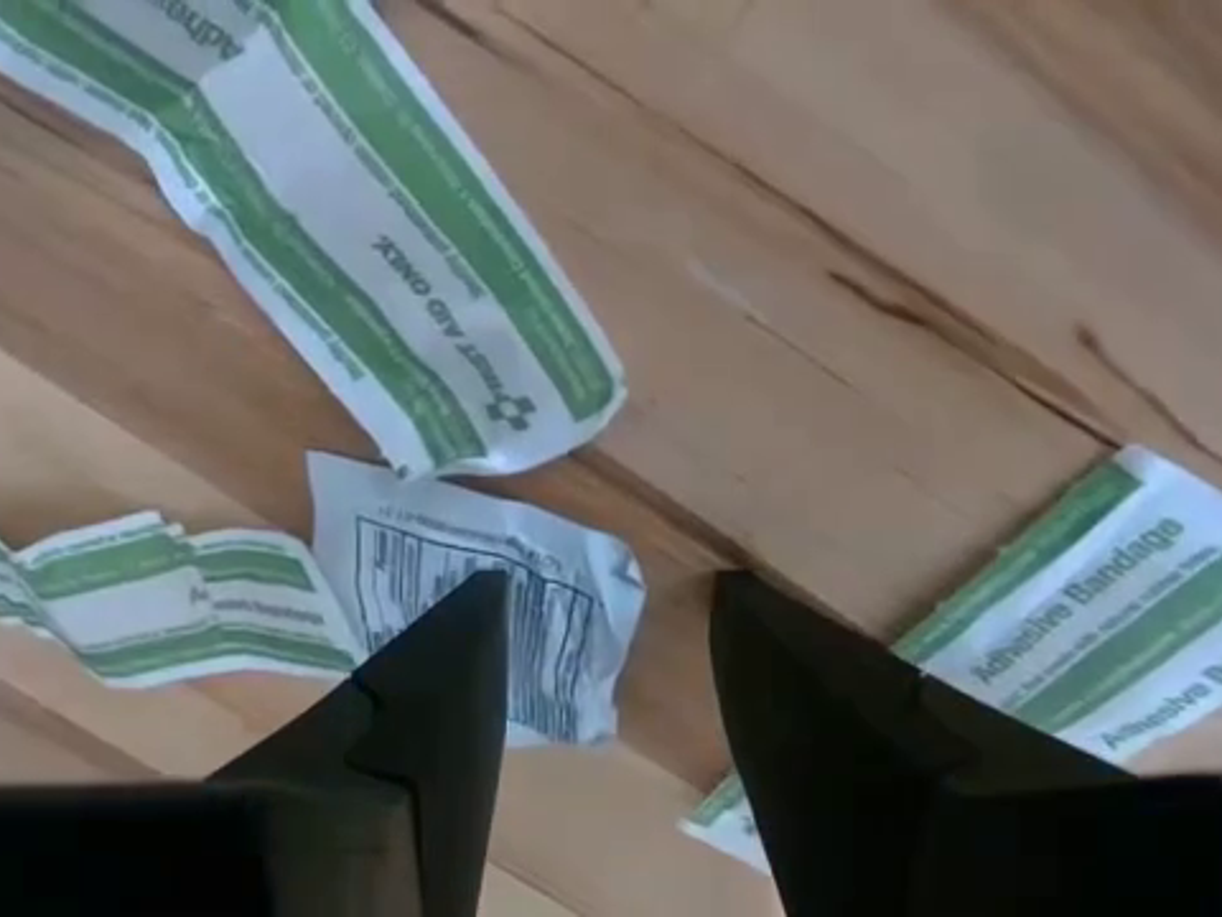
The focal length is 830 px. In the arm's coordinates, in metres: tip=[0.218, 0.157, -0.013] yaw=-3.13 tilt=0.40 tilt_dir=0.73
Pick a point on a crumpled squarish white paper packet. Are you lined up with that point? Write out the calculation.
Crumpled squarish white paper packet: at (566, 599)
Spot straight below the gripper: (625, 603)
Error right in the picture ≈ -0.007 m
Error up in the picture ≈ -0.001 m
Picture right, in the arm's axes = (cos(yaw), sin(yaw)) = (cos(-3.13), sin(-3.13)) = (-1.000, -0.012)
Picture up, in the arm's axes = (-sin(yaw), cos(yaw)) = (0.012, -1.000)
Move = error right · picture right + error up · picture up = -0.007 · (-1.000, -0.012) + (-0.001) · (0.012, -1.000) = (0.007, 0.001) m
Goal = tip + move = (0.218, 0.157) + (0.007, 0.001) = (0.225, 0.158) m
Length of the move = √(0.007² + 0.001²) = 0.007 m
Lined up (within 0.02 m)? 0.007 < 0.02, so yes
